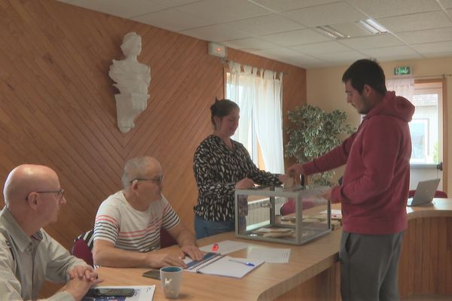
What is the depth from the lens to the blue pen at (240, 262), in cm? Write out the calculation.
Edge pixels: (229, 260), (254, 265)
True size parallel to the image plane ≈ 10.8 cm
Size in the image = √((254 - 229)² + (265 - 260)²) = 25 px
Focal length ≈ 450 px
Depth = focal length · true size / size in the image = 450 · 10.8 / 25 = 194.4 cm
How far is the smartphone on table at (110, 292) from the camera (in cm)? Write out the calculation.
Edge pixels: (87, 292), (134, 292)
True size parallel to the image plane ≈ 16.2 cm
Size in the image = 134 - 87 = 47 px
Depth = focal length · true size / size in the image = 450 · 16.2 / 47 = 155.1 cm
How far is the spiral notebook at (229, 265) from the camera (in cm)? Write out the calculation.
Edge pixels: (184, 259), (257, 267)
True size parallel to the image plane ≈ 30.0 cm
Size in the image = √((257 - 184)² + (267 - 259)²) = 73 px
Depth = focal length · true size / size in the image = 450 · 30.0 / 73 = 184.9 cm
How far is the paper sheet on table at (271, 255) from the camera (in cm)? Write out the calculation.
Edge pixels: (247, 253), (289, 256)
True size parallel to the image plane ≈ 19.3 cm
Size in the image = √((289 - 247)² + (256 - 253)²) = 42 px
Depth = focal length · true size / size in the image = 450 · 19.3 / 42 = 206.8 cm
